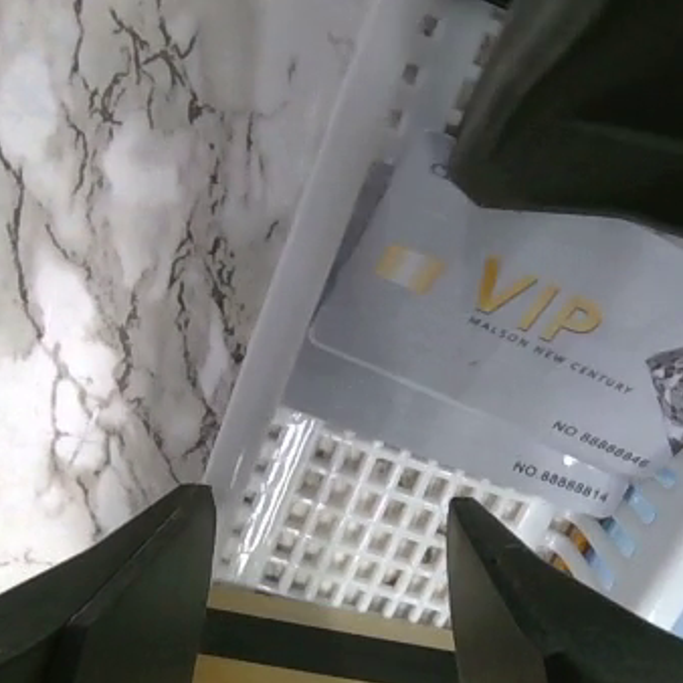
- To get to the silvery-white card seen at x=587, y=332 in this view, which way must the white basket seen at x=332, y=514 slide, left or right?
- Right
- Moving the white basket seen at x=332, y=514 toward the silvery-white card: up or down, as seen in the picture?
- Up
